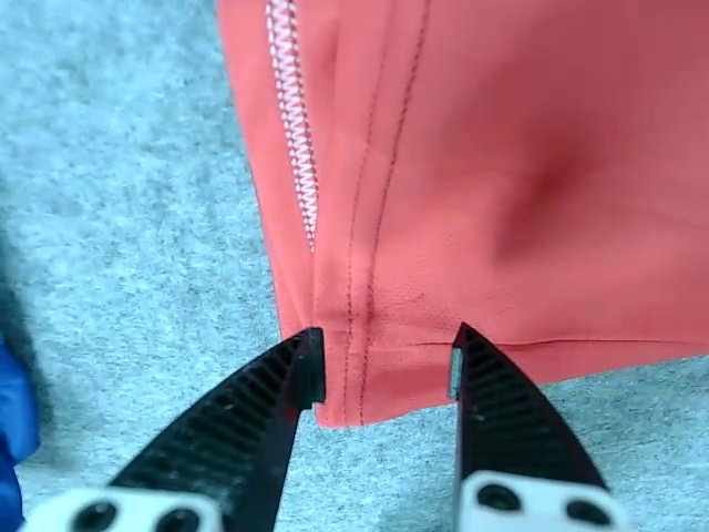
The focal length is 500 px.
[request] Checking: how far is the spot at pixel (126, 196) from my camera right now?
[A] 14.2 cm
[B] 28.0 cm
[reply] A
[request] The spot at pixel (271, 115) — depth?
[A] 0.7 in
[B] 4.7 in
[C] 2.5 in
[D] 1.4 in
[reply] B
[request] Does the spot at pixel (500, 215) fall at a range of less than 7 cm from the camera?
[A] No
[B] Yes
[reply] A
